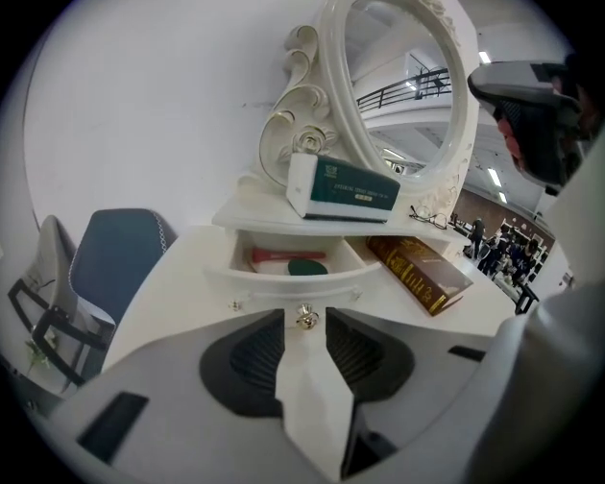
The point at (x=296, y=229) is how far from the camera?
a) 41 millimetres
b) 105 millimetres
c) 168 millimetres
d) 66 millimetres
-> c)
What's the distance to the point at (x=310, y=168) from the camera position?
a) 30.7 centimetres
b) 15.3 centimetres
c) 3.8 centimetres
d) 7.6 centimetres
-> b)
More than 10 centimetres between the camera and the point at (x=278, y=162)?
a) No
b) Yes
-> b)
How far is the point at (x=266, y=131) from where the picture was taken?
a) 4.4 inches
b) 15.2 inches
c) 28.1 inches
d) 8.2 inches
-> d)
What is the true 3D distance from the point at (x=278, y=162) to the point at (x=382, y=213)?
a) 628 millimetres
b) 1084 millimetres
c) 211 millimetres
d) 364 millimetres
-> c)
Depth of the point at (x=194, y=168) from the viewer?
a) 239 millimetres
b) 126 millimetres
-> a)
